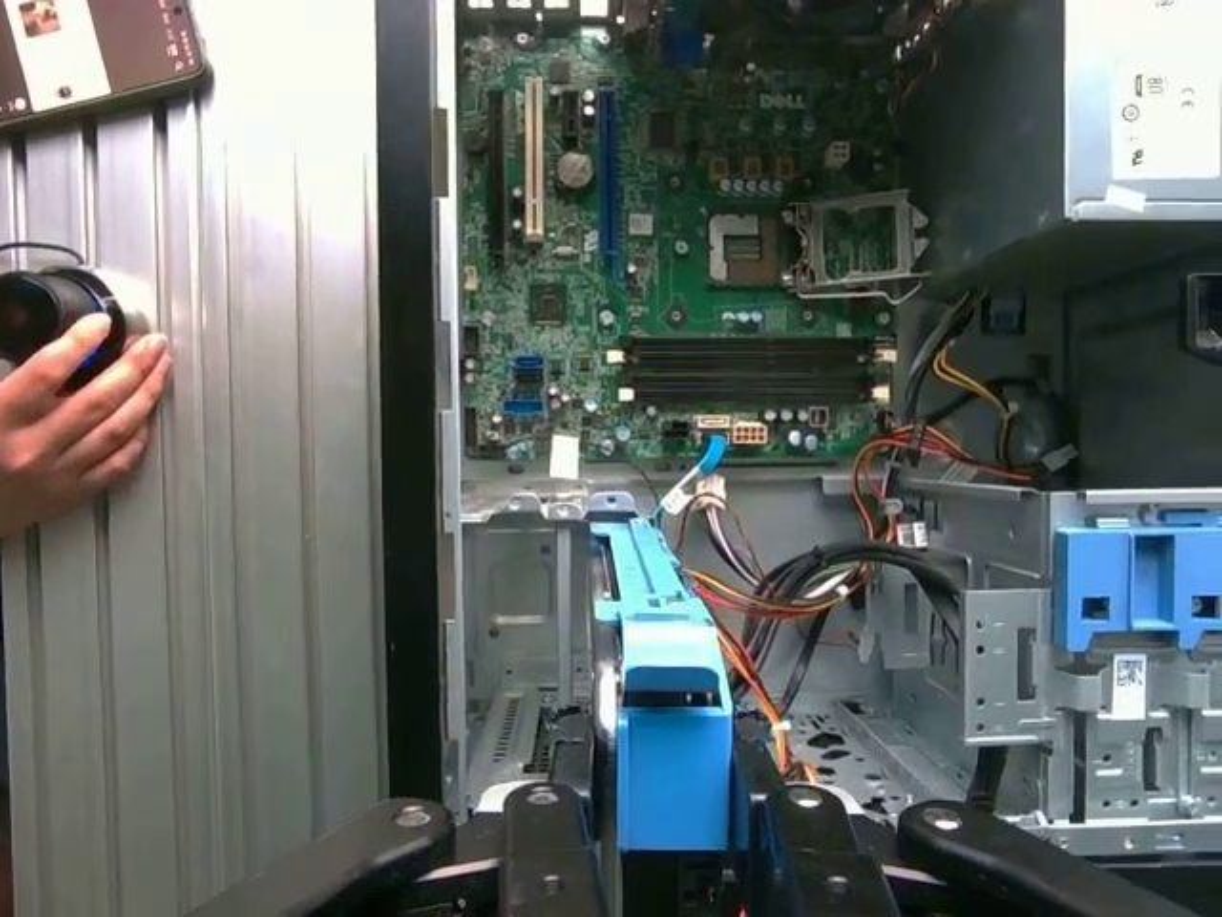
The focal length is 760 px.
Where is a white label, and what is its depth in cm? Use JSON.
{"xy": [1131, 663], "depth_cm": 28.8}
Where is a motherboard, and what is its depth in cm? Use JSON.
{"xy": [694, 239], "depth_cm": 42.2}
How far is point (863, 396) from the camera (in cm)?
42.3
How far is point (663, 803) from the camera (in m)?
0.135
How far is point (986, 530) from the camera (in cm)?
33.3
